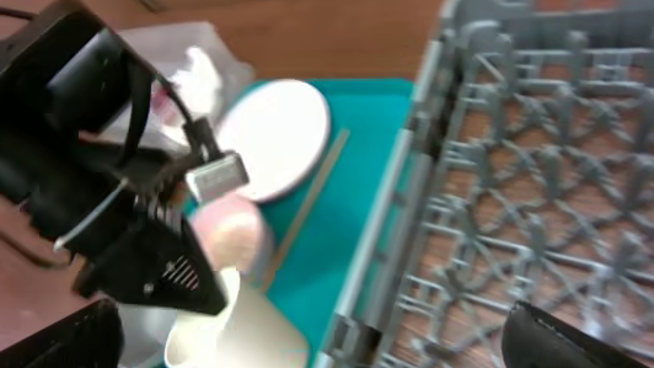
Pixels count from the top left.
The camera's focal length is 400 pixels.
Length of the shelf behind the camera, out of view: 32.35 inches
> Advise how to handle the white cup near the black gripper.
Grip it gently by the rim or sides so that it isn't crushed or knocked over.
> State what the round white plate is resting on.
The round white plate is on a teal mat or tray.
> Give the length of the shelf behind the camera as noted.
32.35 inches
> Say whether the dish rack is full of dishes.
No, it looks empty.
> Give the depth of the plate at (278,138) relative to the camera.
54.5 centimeters.
